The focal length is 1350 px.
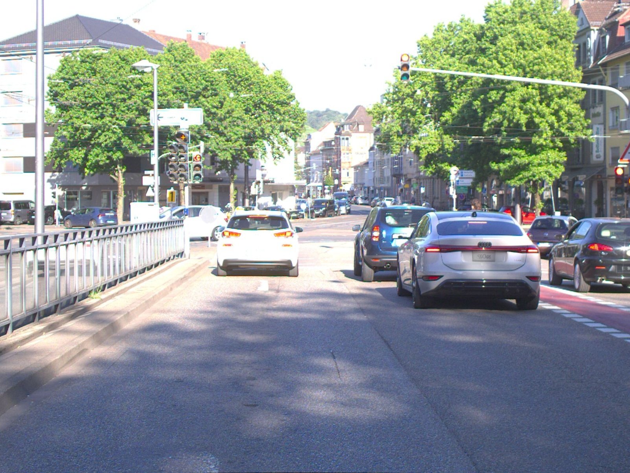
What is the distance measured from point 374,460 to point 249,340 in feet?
23.7

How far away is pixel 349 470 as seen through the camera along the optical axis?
7.98 meters

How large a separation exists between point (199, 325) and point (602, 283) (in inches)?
408

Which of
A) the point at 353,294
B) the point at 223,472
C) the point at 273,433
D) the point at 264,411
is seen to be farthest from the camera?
the point at 353,294

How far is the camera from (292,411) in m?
10.2

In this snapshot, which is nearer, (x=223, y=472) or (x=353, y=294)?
(x=223, y=472)

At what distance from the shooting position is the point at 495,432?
9.42 meters

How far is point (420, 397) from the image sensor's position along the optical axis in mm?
11072

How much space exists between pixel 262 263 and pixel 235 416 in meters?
19.3

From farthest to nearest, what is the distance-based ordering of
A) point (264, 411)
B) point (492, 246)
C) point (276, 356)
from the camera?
point (492, 246)
point (276, 356)
point (264, 411)

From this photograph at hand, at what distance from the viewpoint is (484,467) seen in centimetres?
821

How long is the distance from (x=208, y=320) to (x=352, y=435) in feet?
29.0

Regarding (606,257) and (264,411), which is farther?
(606,257)

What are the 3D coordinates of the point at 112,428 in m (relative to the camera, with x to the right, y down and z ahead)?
(-1.41, 1.32, 9.34)

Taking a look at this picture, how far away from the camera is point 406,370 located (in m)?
12.9

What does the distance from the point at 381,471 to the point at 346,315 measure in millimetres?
11066

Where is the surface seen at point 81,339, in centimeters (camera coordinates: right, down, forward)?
(-241, 106, 1390)

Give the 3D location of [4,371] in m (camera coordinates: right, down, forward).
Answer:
(-2.59, 1.11, 11.22)

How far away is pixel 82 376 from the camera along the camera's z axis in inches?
476

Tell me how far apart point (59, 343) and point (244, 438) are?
5072 millimetres

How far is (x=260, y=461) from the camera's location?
26.7 feet

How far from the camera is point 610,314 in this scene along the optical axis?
19.9 m

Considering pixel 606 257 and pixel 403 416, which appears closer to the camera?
pixel 403 416
